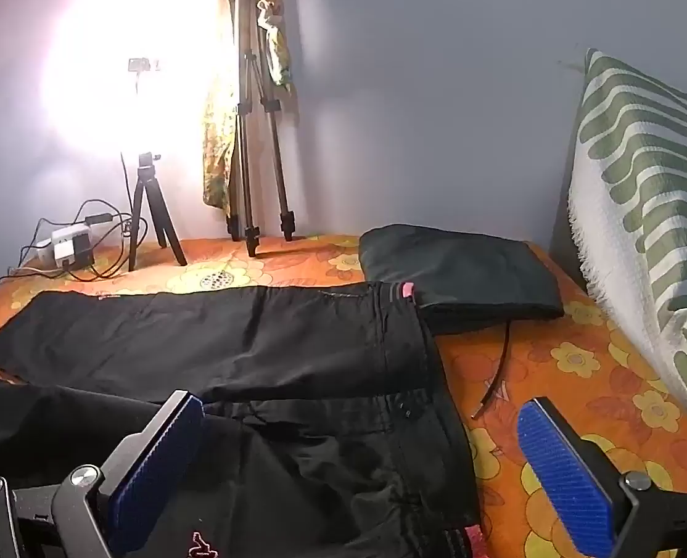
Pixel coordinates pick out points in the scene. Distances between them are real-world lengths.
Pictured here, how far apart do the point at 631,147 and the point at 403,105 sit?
15.55 inches

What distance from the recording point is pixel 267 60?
527mm

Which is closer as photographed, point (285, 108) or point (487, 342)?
point (487, 342)

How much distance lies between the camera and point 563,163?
63.9 cm

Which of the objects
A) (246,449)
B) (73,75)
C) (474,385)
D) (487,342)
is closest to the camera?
(246,449)

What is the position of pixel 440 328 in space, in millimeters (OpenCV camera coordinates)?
(111, 57, 427)

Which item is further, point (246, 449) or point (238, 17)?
point (238, 17)

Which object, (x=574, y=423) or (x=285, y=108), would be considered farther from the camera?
(x=285, y=108)

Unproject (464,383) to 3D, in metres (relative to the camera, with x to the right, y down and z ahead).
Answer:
(0.121, 0.105, 0.360)

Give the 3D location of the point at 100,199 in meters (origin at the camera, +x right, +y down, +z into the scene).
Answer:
(-0.476, -0.159, 0.624)

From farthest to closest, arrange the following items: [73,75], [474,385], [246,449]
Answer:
[73,75]
[474,385]
[246,449]

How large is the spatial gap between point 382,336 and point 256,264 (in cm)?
29.8

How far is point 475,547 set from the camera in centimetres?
19.1

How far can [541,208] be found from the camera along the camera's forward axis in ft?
2.249

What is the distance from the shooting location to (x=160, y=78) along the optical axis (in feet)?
1.756

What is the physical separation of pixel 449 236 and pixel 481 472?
1.387ft

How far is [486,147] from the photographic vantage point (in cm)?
63.6

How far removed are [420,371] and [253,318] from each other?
0.217 metres

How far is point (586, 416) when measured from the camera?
30.2 centimetres

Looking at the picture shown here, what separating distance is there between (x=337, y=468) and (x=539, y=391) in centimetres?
22.3

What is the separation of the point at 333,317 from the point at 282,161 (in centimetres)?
34.7

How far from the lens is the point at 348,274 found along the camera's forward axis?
0.575 m

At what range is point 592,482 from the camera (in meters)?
0.062
